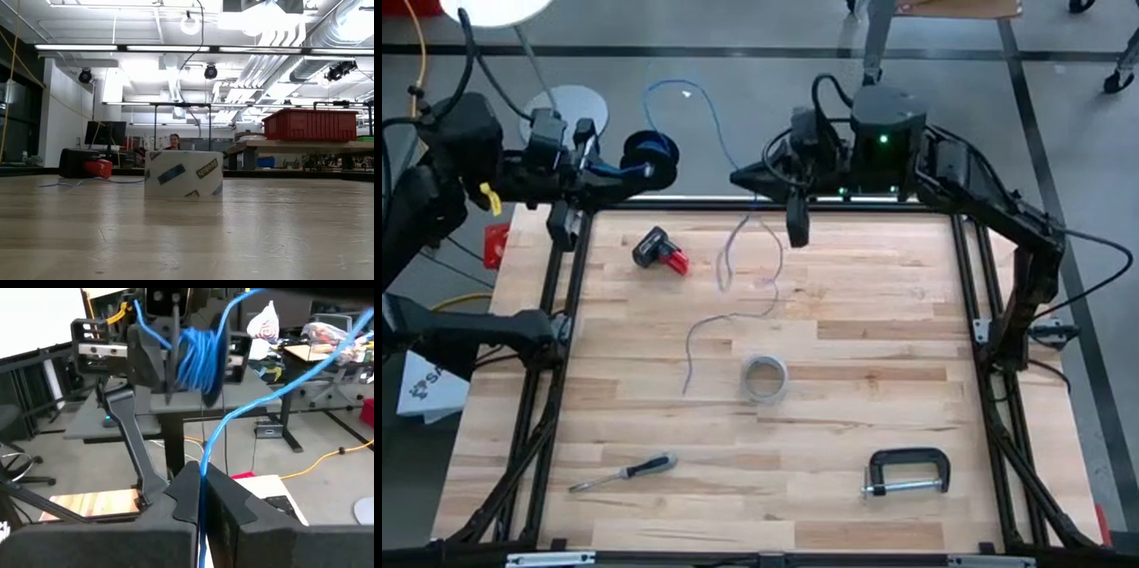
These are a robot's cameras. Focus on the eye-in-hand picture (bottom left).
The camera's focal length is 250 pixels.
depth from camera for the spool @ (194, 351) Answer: About 17.9 centimetres.
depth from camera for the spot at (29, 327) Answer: About 232.4 centimetres.
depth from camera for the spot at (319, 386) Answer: About 316.7 centimetres.
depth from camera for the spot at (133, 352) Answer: About 25.3 centimetres.
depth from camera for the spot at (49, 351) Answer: About 259.0 centimetres.
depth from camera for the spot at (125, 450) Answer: About 239.7 centimetres.
